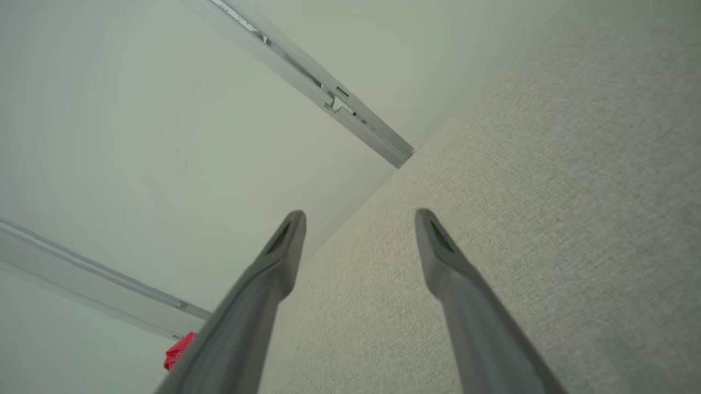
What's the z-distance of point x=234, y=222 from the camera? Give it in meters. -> 0.867 meters.
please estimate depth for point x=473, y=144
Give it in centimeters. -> 31.6 centimeters.
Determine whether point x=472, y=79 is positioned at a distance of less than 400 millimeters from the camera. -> No.
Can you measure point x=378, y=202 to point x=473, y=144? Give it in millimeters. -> 177 millimeters.
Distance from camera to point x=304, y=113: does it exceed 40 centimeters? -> Yes.
